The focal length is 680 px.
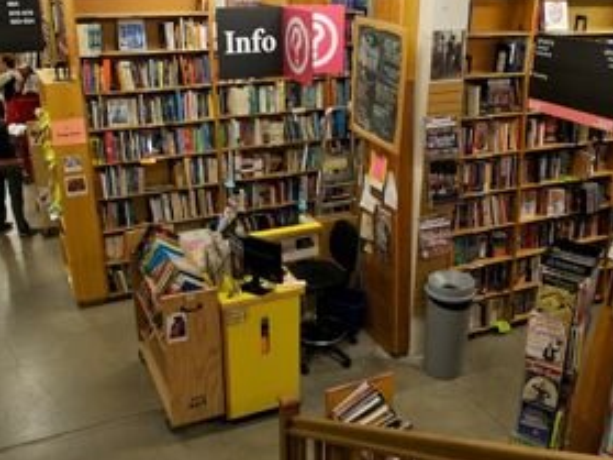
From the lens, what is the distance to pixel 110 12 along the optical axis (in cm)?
677

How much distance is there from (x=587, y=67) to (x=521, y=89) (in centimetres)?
77

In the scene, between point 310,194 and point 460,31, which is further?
point 310,194

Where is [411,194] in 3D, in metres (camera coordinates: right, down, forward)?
(0.89, -0.29, 5.67)

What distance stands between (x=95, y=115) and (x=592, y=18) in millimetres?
5018

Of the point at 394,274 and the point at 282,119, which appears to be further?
the point at 282,119

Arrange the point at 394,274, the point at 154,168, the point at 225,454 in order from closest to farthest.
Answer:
the point at 225,454
the point at 394,274
the point at 154,168

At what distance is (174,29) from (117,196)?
1810mm

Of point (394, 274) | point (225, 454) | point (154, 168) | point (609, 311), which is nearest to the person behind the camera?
point (609, 311)

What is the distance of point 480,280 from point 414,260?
3.54ft

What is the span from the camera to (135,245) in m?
5.86

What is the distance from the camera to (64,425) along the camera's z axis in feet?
17.0

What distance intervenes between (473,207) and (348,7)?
288 cm

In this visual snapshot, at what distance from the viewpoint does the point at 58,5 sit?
33.7 feet

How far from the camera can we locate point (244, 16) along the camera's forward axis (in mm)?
6332

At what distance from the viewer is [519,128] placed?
20.7ft

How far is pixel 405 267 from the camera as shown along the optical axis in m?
5.87

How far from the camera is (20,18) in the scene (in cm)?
505

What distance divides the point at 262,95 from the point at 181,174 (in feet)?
4.08

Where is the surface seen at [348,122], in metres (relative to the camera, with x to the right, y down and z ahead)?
(0.50, -1.25, 7.88)

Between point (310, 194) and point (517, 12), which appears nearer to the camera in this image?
point (517, 12)

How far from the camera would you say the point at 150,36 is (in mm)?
7027

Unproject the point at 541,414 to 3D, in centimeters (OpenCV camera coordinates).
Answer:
(155, 122, 440)
